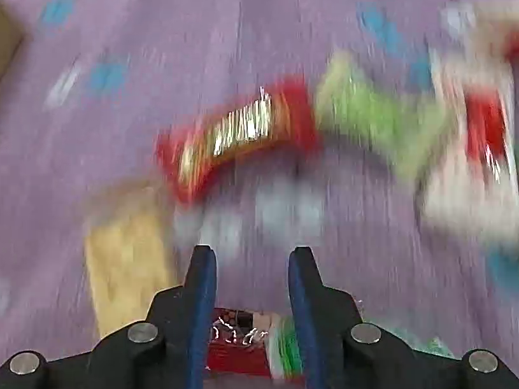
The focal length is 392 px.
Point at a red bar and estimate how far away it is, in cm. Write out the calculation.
Position in the image: (238, 137)
Edges: (164, 174), (312, 107)
Size in pixels = √((312 − 164)² + (174 − 107)²) = 162 px
Physical size ≈ 6.5 cm
Depth = focal length × physical size ÷ size in pixels = 392 × 6.5 ÷ 162 = 15.7 cm
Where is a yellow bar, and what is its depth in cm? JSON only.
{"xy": [127, 257], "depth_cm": 14.3}
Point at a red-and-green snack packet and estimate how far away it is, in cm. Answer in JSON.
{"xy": [251, 343], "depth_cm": 11.8}
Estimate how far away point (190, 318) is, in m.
0.09
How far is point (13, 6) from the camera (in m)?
0.26
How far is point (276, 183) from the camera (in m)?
0.15
